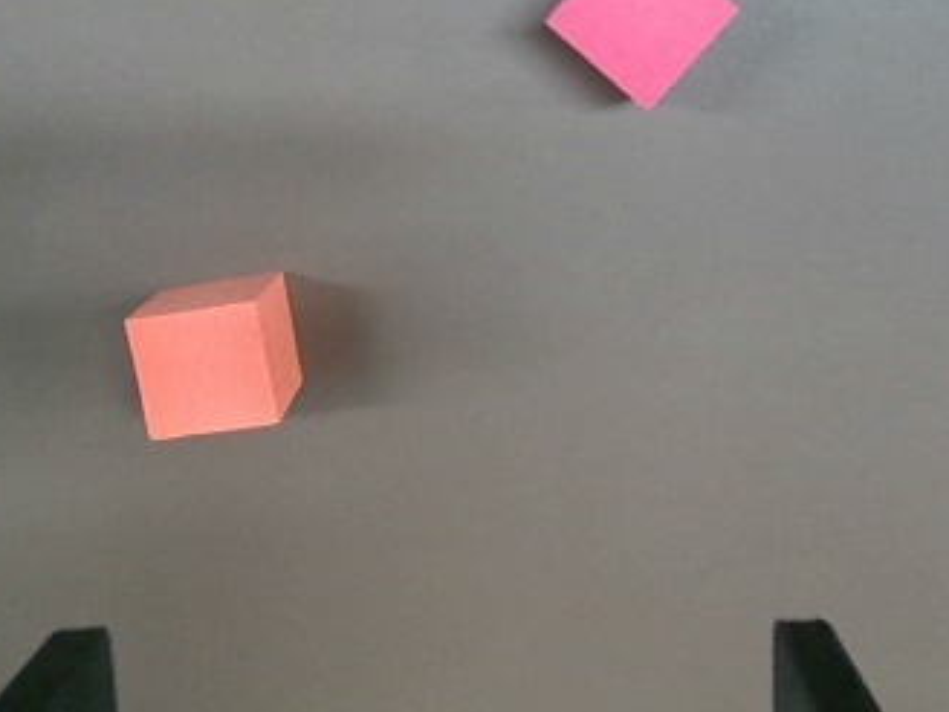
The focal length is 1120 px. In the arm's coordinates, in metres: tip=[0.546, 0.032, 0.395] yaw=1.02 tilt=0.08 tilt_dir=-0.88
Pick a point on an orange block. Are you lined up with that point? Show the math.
Orange block: at (209, 342)
Going straight down, the gripper lands at: (512, 198)
Gap right in the picture ≈ -0.138 m
Gap up in the picture ≈ -0.054 m
Picture right, in the arm's axes = (cos(yaw), sin(yaw)) = (cos(1.02), sin(1.02)) = (0.523, 0.852)
Picture up, in the arm's axes = (-sin(yaw), cos(yaw)) = (-0.852, 0.523)
Move = gap right × picture right + gap up × picture up = -0.138 × (0.523, 0.852) + (-0.054) × (-0.852, 0.523) = (-0.026, -0.146) m
New position = tip + move = (0.546, 0.032) + (-0.026, -0.146) = (0.520, -0.114) m
Length of the move = √((-0.026)² + (-0.146)²) = 0.148 m
Lined up (within 0.02 m)? 0.148 ≥ 0.02, so no
